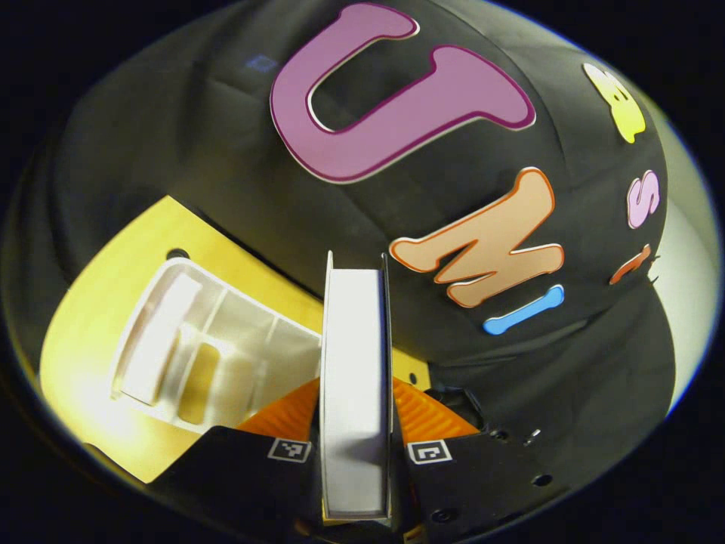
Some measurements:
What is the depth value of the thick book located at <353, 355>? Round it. Its depth is about 5 inches.
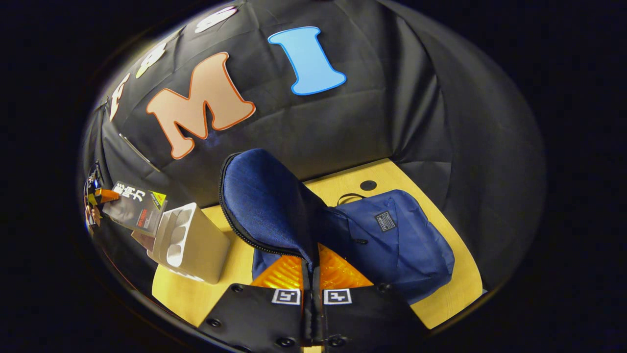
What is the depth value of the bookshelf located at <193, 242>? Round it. Its depth is about 11 inches.
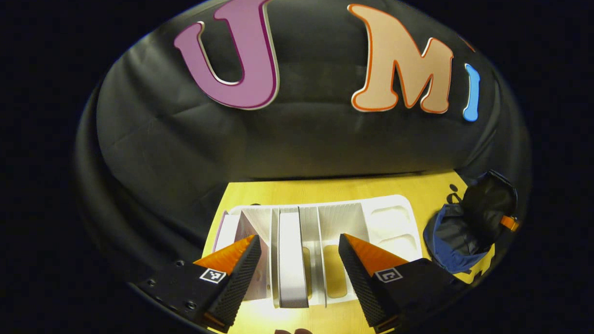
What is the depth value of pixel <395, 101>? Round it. Its depth is about 10 inches.
